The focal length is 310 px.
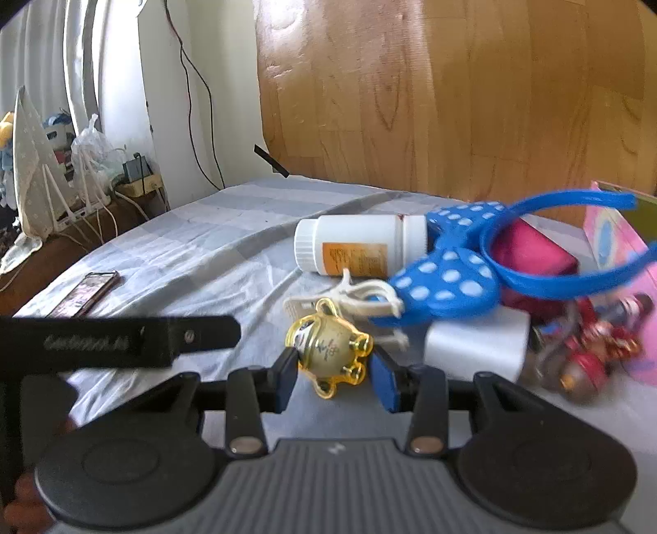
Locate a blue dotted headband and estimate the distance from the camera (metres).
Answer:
(448, 284), 0.158 metres

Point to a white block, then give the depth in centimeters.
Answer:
[475, 344], 14.4 centimeters

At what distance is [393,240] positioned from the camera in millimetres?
220

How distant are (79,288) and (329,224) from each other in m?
0.353

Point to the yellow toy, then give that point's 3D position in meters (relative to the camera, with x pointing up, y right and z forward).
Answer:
(331, 353), at (-0.030, -0.002, 0.132)

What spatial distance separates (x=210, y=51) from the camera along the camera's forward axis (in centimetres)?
53.0

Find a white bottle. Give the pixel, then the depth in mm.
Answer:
(361, 251), 226 mm

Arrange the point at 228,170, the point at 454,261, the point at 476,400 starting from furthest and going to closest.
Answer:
the point at 228,170 → the point at 454,261 → the point at 476,400

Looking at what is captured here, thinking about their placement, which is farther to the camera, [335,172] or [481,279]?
[335,172]

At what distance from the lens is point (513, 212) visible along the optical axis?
0.210m

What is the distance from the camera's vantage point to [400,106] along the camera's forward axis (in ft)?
1.331

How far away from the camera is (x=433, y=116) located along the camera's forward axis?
1.275 ft

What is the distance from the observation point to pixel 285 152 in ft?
1.935

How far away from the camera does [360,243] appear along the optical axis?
22.7 cm

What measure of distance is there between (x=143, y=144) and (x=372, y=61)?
58.4 cm

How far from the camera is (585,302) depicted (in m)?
0.129

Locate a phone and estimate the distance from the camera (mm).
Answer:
[88, 292], 292 mm

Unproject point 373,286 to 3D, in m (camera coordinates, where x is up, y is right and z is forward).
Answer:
(-0.001, 0.022, 0.180)

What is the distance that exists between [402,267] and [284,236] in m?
0.169

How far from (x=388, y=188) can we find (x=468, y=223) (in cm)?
32.5

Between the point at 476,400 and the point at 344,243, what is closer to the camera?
the point at 476,400

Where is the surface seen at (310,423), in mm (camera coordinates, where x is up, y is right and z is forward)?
(-72, -13, 147)
